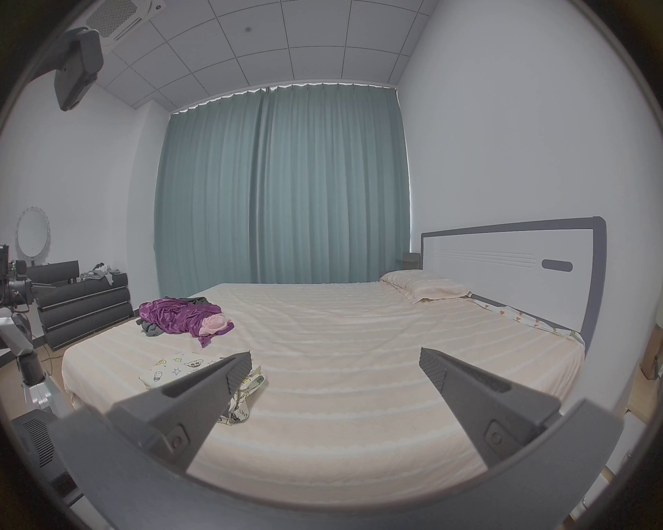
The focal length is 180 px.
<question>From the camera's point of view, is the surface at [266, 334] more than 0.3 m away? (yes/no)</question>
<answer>yes</answer>
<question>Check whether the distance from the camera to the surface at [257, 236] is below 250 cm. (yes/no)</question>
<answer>yes</answer>
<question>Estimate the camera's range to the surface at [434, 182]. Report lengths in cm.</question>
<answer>135.9 cm</answer>
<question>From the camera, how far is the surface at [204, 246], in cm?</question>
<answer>187.0 cm</answer>
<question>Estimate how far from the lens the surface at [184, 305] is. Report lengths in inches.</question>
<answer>28.0 in</answer>
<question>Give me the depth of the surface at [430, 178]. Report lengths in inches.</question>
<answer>55.2 in</answer>
